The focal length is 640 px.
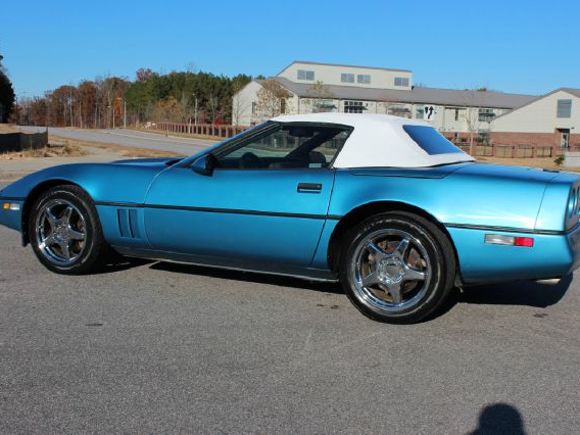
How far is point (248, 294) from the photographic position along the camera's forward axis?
486cm

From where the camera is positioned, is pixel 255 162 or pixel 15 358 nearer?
pixel 15 358

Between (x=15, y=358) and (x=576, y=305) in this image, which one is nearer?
(x=15, y=358)

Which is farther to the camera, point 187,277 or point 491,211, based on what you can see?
point 187,277

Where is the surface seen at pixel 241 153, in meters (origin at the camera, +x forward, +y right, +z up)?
(4.87, -0.37, 0.49)

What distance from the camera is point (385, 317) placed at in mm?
4191

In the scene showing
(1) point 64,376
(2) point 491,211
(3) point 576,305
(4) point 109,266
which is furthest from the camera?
(4) point 109,266

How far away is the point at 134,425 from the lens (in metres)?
2.74

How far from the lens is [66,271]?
5304mm

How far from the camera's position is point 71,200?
5.18 meters

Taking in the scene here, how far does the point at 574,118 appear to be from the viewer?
66452 millimetres

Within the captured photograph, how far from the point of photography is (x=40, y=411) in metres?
2.87

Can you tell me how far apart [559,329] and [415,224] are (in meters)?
1.17

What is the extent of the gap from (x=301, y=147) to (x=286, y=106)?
188ft

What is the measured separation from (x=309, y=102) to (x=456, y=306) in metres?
54.6

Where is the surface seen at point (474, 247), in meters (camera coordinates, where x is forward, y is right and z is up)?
(3.98, 1.15, -0.19)

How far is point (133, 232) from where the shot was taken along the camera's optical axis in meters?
4.98

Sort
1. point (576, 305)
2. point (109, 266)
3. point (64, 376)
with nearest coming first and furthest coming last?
point (64, 376) → point (576, 305) → point (109, 266)

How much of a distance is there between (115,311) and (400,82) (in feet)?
257

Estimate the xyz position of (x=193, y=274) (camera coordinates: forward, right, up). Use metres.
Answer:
(5.49, -0.83, -0.48)

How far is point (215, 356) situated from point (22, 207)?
2.75 metres

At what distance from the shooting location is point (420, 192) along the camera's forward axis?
4.12m

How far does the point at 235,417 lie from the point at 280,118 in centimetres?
261
